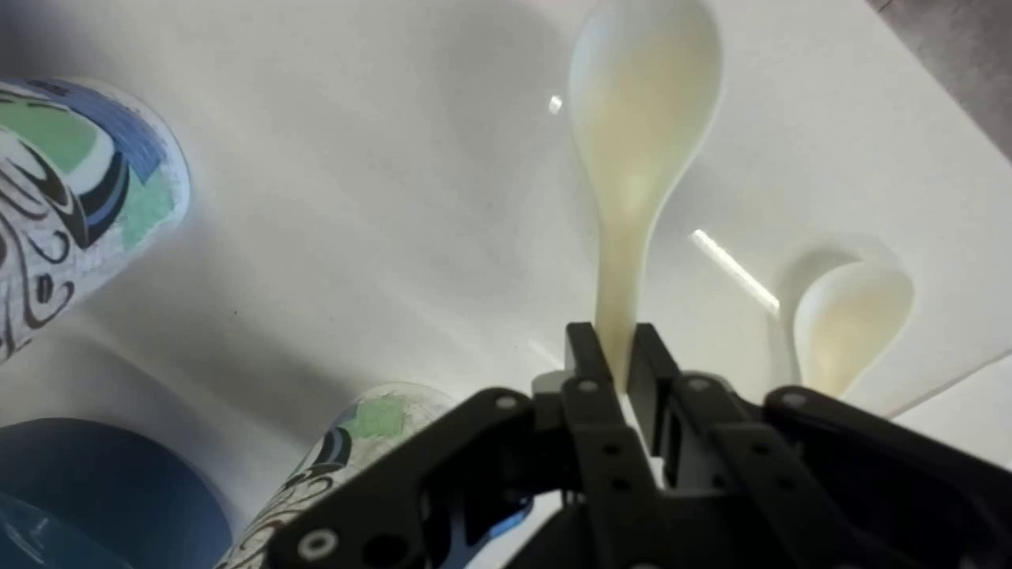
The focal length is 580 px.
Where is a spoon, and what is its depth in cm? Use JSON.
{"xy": [851, 314], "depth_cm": 20.0}
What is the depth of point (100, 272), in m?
0.169
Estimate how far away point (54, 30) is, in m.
0.190
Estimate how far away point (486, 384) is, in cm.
23.3
